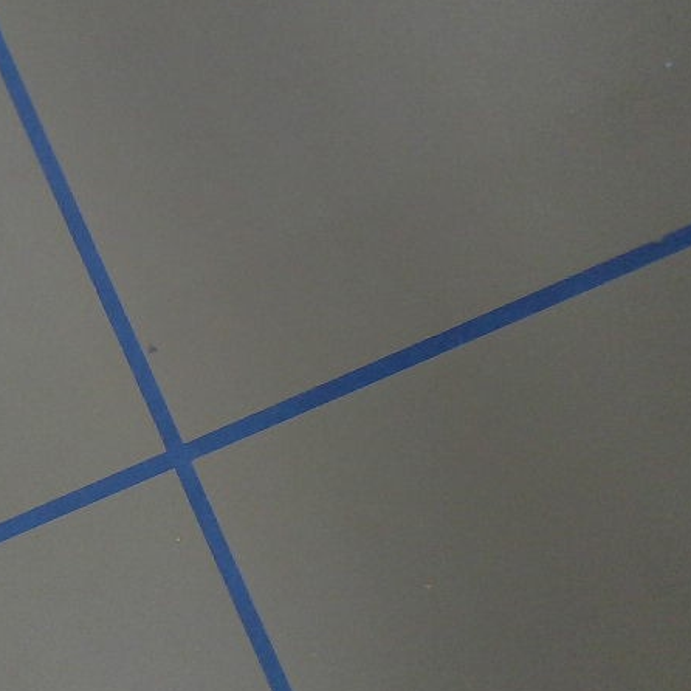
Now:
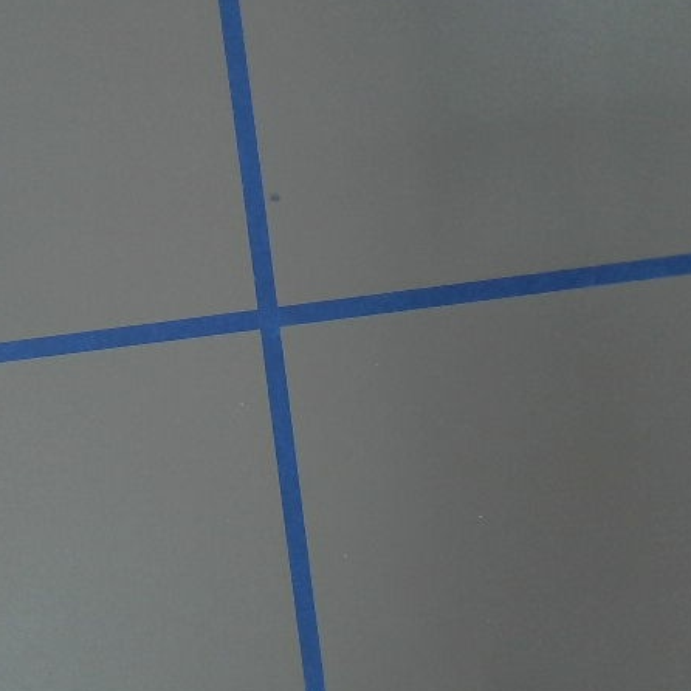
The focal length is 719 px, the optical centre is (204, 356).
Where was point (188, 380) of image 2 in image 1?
[125, 531]
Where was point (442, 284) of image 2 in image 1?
[323, 382]
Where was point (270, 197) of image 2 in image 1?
[148, 350]
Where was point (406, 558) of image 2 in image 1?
[370, 642]
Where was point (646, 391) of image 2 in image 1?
[546, 425]
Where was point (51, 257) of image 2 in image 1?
out of view
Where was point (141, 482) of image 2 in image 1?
[111, 633]
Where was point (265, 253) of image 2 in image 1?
[159, 400]
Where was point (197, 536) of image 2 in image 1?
[174, 670]
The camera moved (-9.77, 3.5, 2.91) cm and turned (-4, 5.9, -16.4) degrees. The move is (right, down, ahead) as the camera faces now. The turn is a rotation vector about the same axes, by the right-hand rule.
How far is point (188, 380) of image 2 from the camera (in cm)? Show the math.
Same point in image 1: (125, 531)
Lens distortion: small
Corrected for the turn = (125, 531) rotated by (4, -5.9, 16.4) degrees = (12, 442)
Shift in x = 12 - 188 = -176 px
Pixels from centre = 12 - 204 = -192 px
Depth = (focal length * move right - pixels from centre * move ahead) / shift = (719 * (-9.77) - (-192) * 2.91) / (-176) = (-7024.63 - (-558.72)) / (-176) = -6465.91 / (-176) = 36.7 cm
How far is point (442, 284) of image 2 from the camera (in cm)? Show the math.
Same point in image 1: (323, 382)
Lens distortion: small
Corrected for the turn = (323, 382) rotated by (4, -5.9, 16.4) degrees = (244, 354)
Shift in x = 244 - 442 = -198 px
Pixels from centre = 244 - 204 = 40 px
Depth = (focal length * move right - pixels from centre * move ahead) / shift = (719 * (-9.77) - 40 * 2.91) / (-198) = (-7024.63 - 116.4) / (-198) = -7141.03 / (-198) = 36.1 cm
